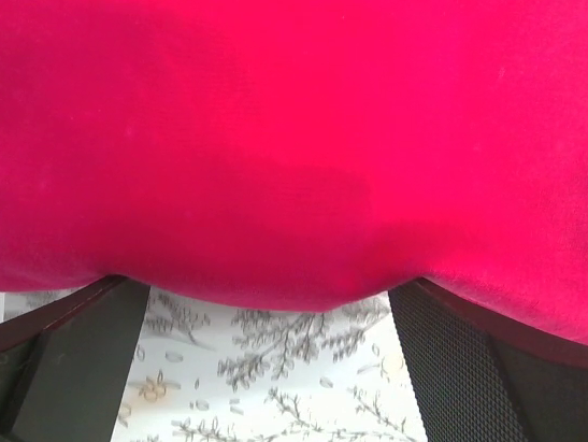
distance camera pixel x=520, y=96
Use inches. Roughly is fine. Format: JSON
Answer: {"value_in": 6}
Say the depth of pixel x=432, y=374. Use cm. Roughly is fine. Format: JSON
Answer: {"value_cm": 11}
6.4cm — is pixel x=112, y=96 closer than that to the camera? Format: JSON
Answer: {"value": false}
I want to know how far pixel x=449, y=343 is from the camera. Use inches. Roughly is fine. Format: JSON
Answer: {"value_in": 4}
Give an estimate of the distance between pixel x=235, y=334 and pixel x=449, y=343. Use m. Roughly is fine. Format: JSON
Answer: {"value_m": 0.08}
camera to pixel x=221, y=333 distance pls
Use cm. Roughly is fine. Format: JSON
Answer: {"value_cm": 16}
